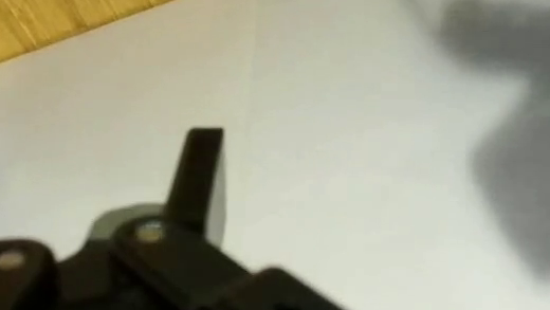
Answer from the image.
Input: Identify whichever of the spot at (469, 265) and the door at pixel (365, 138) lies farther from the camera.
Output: the door at pixel (365, 138)
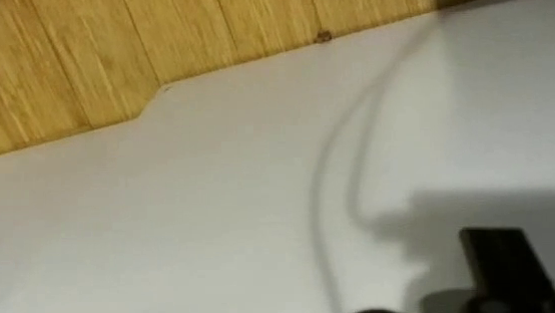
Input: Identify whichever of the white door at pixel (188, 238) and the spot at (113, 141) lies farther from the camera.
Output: the spot at (113, 141)
